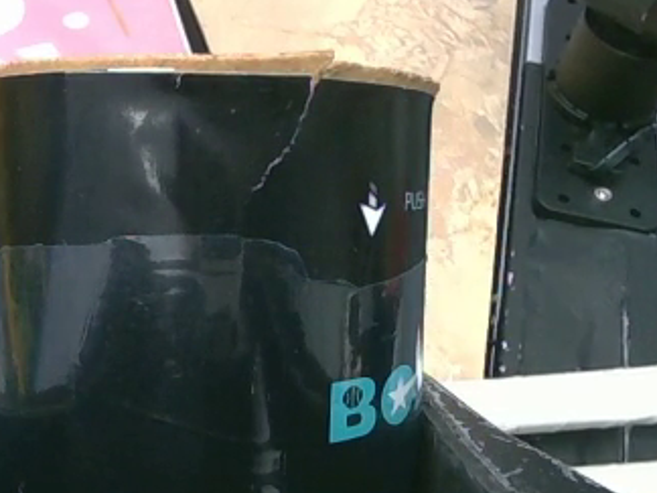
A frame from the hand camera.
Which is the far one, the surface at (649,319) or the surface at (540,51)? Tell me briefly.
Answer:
The surface at (540,51), I'd say.
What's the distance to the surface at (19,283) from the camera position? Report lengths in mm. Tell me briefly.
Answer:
95 mm, roughly.
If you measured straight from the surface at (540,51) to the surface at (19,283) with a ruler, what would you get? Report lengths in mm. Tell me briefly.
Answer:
approx 505 mm
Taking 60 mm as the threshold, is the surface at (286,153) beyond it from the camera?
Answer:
yes
